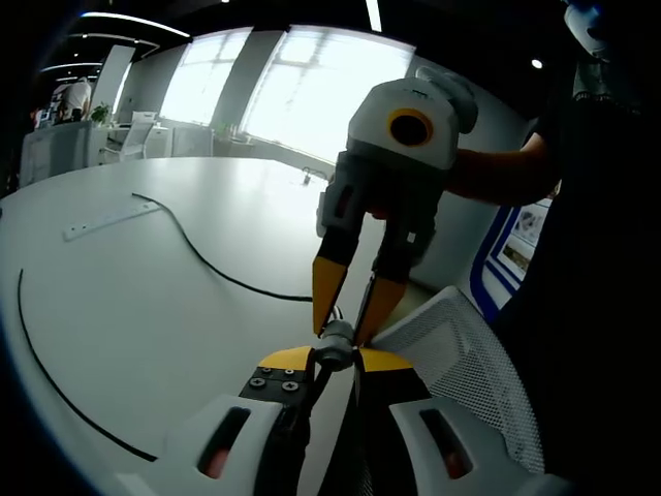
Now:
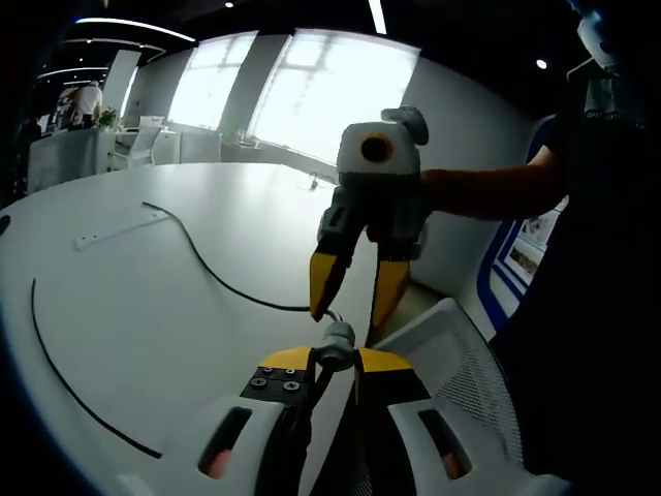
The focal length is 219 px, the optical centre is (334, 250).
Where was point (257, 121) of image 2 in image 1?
[249, 117]
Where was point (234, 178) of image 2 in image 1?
[227, 172]
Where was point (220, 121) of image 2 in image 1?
[212, 117]
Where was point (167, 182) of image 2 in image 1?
[159, 174]
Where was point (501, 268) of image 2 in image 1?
[493, 264]
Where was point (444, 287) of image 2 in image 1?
[438, 284]
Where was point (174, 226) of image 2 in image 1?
[165, 218]
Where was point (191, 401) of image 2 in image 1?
[186, 398]
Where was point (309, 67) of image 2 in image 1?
[303, 64]
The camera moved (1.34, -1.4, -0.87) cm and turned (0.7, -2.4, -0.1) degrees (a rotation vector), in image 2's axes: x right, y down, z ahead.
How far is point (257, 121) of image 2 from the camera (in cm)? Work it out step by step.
Same point in image 1: (249, 117)
Lens distortion: too large to triangulate
Depth by eye ≈ 258.9 cm
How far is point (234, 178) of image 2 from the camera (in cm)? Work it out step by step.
Same point in image 1: (227, 172)
Lens distortion: too large to triangulate
Depth by eye ≈ 102.0 cm
